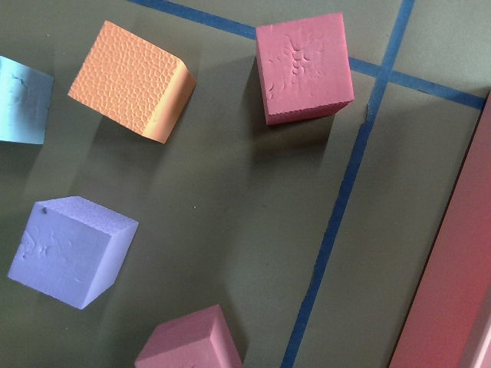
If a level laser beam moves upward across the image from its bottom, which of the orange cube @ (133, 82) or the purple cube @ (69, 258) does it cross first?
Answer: the purple cube
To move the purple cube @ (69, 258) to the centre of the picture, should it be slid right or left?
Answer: right
